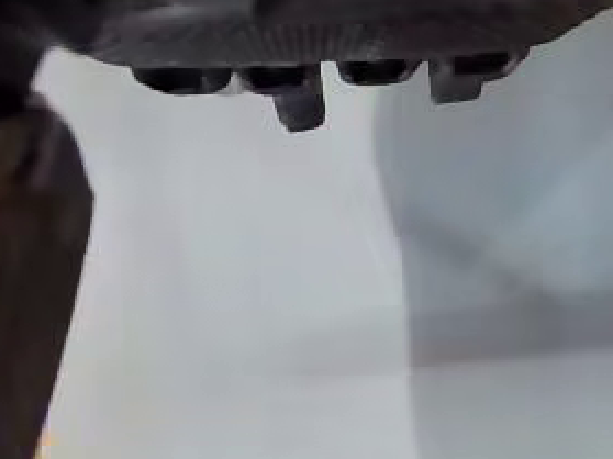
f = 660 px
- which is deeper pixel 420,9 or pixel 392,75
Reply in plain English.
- Pixel 392,75.
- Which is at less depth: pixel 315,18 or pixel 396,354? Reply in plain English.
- Looks like pixel 315,18.
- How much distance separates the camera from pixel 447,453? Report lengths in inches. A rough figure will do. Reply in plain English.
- 32 inches.
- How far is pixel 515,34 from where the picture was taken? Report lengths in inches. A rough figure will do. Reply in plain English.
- Maybe 3 inches.
